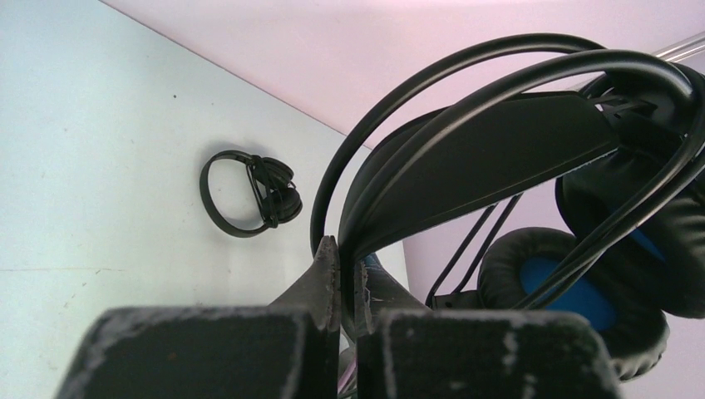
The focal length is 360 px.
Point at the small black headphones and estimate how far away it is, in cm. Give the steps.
Pixel: (280, 205)
Edge pixels: (204, 203), (292, 178)
Apparent span = sqrt((292 - 204)^2 + (203 - 178)^2) = 91 px
Real span: about 15.8 cm
Depth = focal length * real span / apparent span = 360 * 15.8 / 91 = 62.5 cm
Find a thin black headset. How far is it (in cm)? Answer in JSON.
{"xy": [598, 60], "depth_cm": 11.5}
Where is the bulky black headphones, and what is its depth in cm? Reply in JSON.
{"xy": [618, 273], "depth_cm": 22.3}
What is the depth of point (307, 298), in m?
0.083
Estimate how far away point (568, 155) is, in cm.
11.6
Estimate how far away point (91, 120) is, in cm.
46.9
